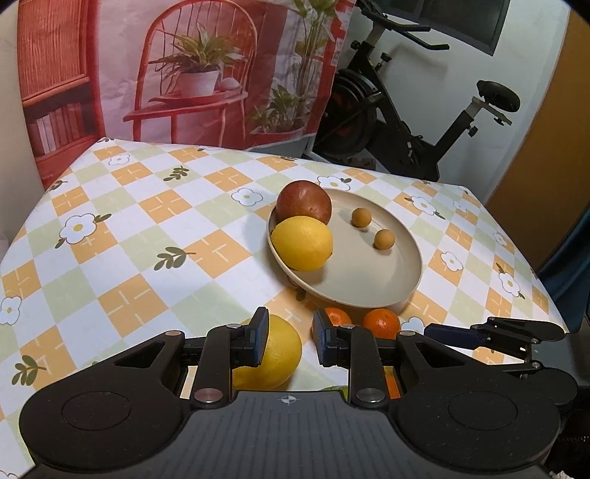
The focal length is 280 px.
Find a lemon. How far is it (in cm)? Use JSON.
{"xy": [302, 240], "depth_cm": 26.6}
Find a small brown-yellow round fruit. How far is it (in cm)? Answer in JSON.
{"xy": [361, 215], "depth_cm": 35.8}
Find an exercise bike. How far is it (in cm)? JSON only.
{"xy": [351, 127], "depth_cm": 128.6}
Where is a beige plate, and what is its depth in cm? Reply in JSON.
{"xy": [359, 276], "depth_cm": 30.9}
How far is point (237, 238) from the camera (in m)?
0.32
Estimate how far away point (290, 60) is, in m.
0.89
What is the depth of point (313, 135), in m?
1.35
